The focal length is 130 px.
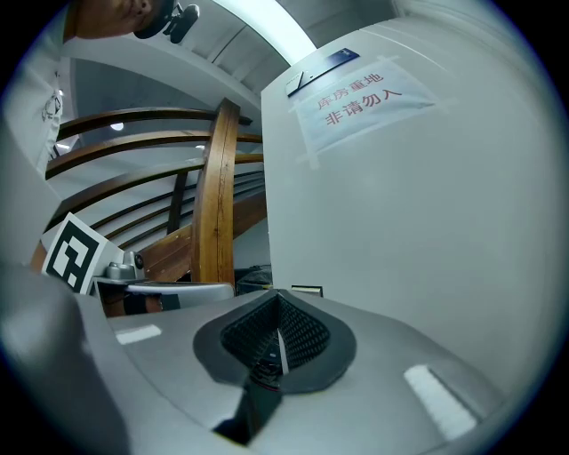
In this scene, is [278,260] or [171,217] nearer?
[278,260]

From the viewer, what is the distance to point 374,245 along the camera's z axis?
191mm

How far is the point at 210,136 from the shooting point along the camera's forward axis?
64.8 cm

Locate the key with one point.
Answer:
[279, 347]

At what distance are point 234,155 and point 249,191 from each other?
2.08 metres

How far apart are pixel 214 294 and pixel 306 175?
0.28 metres

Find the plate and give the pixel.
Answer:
[306, 291]

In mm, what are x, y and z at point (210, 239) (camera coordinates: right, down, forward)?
(-303, 58, 508)

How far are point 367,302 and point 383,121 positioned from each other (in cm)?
33.5

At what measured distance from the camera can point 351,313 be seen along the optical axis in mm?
65

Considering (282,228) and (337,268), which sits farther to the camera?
(282,228)

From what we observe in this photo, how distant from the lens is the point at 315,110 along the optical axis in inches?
11.58

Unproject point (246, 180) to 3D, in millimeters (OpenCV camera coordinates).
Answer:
(-798, -947, 2722)

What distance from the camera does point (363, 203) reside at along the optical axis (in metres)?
0.21

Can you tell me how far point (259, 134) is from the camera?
1.14 m

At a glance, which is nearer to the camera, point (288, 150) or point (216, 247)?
point (288, 150)

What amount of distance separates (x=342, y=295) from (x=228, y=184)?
2.177ft

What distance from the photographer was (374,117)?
198 mm

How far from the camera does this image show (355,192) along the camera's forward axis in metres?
0.22
